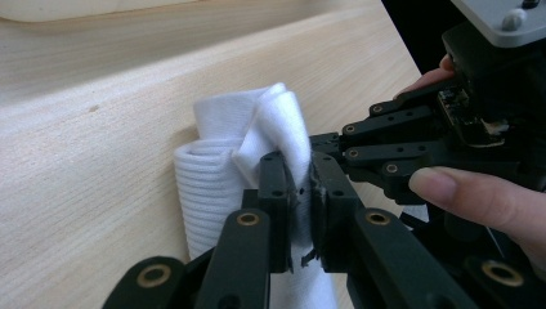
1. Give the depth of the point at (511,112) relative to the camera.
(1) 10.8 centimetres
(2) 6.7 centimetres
1
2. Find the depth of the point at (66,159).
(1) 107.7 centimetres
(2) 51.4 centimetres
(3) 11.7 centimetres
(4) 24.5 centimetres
3
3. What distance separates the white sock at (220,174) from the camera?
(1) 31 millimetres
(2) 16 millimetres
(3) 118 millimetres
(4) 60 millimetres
3
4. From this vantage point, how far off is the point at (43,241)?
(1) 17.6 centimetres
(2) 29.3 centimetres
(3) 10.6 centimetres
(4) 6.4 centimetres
3
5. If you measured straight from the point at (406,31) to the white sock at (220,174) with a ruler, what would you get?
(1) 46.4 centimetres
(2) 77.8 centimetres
1
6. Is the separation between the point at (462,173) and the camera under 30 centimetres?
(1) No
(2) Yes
2
